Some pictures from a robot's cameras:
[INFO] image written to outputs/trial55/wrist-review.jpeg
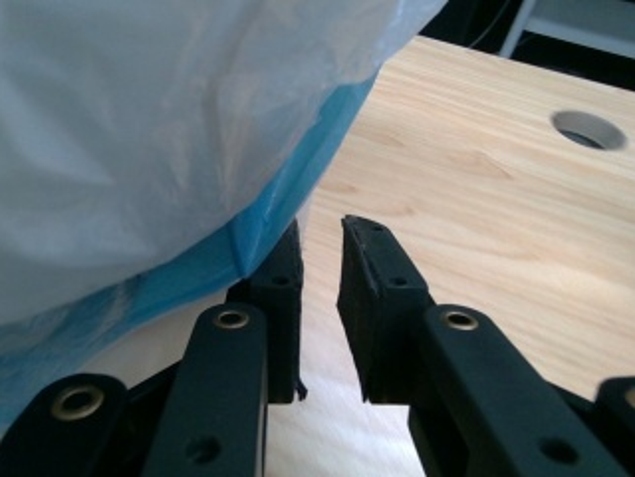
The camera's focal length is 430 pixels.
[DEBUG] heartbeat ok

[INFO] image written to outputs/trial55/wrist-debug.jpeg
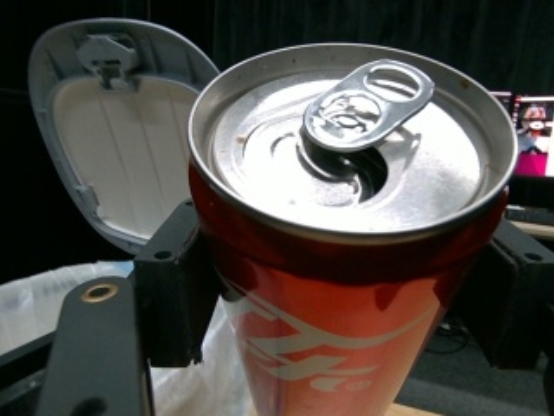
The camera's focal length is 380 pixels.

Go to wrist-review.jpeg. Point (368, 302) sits 3.3 in from the camera.
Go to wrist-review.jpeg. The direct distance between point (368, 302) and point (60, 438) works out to 2.2 in.
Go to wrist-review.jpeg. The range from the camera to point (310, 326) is 7.1 in.
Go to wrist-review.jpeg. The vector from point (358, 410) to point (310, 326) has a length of 1.5 in.
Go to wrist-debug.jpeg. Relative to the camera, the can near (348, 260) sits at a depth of 2.4 in.
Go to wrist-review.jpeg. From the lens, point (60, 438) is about 2.0 in away.
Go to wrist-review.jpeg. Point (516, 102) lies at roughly 13.3 in from the camera.
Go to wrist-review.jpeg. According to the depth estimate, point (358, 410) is 6.3 in from the camera.
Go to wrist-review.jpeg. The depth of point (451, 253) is 8.6 in.
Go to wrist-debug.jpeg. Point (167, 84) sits 10.7 in from the camera.
